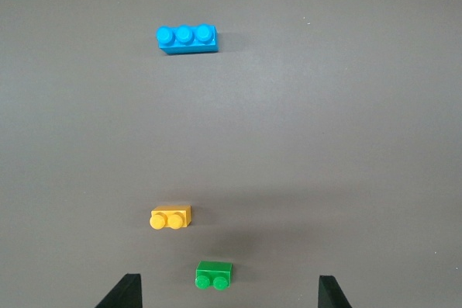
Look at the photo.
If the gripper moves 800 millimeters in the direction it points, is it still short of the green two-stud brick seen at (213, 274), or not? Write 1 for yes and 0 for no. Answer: 0
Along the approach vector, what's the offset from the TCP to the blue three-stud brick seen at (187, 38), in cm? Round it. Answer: 34 centimeters
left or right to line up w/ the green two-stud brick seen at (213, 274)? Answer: Left
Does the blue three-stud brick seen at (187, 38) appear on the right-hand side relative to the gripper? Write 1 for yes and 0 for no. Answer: 0
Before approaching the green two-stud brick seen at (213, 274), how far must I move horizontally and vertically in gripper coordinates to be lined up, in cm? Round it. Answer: Left by 6 centimeters, down by 16 centimeters
